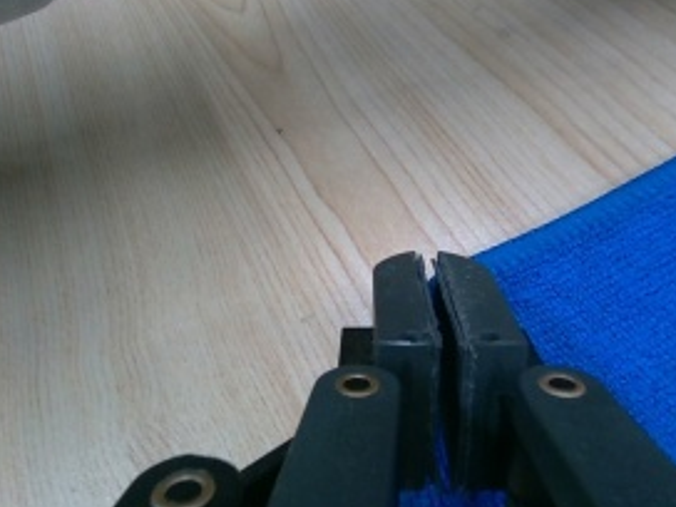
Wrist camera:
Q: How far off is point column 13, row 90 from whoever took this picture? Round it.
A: 8 in
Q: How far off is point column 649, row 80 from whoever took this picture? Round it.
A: 6 in
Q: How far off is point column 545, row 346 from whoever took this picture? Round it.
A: 4 in
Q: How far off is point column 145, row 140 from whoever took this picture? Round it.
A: 7 in
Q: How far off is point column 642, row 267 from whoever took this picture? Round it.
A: 4 in
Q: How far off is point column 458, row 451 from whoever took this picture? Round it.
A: 3 in
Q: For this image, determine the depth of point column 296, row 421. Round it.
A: 5 in
